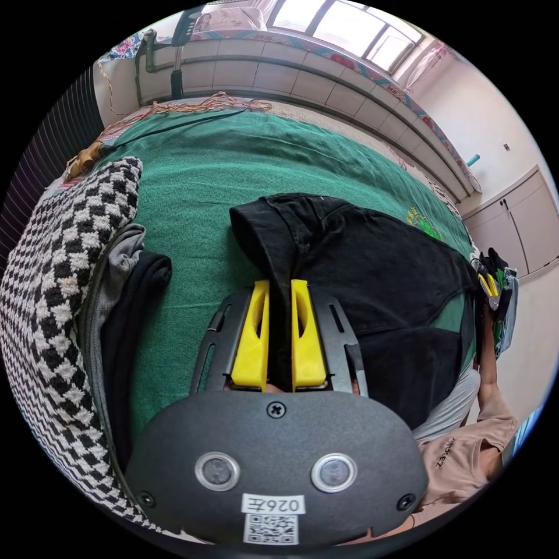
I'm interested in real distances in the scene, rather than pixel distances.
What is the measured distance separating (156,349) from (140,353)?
1.18 inches

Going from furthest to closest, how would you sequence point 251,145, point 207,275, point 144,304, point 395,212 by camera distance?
1. point 395,212
2. point 251,145
3. point 207,275
4. point 144,304

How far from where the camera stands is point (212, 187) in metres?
0.271

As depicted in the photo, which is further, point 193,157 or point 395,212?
point 395,212

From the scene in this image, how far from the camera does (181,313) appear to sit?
20.8 cm

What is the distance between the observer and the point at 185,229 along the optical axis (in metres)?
0.238

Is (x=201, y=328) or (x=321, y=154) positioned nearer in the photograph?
(x=201, y=328)

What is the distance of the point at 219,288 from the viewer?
0.232 metres

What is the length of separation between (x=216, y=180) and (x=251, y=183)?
0.073 metres

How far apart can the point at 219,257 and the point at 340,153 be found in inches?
19.37

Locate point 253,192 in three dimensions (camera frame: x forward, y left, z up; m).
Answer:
(0.289, 0.055, 0.180)

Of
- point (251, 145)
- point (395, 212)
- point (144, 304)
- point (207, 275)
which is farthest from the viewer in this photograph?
point (395, 212)

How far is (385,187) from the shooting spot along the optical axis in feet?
1.439

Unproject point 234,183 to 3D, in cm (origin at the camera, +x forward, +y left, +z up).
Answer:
(28.6, 9.5, 20.4)

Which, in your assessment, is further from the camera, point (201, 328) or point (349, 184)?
point (349, 184)

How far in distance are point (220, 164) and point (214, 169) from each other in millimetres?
23

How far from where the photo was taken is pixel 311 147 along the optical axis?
36.6 cm

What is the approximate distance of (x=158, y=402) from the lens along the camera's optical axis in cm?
15.9

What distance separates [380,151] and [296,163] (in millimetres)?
603

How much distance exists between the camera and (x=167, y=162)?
0.262 meters

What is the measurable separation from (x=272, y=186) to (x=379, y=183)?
1.310 ft

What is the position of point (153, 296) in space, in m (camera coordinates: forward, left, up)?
(0.192, 0.183, -0.017)

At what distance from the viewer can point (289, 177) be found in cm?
32.5
